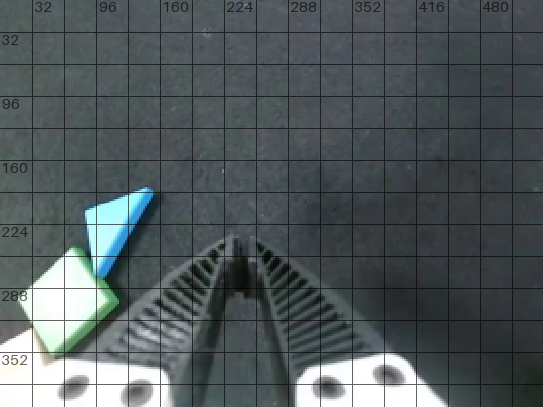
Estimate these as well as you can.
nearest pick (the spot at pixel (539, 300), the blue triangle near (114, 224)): the spot at pixel (539, 300)
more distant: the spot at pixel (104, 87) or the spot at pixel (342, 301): the spot at pixel (104, 87)
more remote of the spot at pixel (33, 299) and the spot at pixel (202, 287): the spot at pixel (33, 299)
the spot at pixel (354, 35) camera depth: 201 millimeters
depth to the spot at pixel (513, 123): 170 millimeters
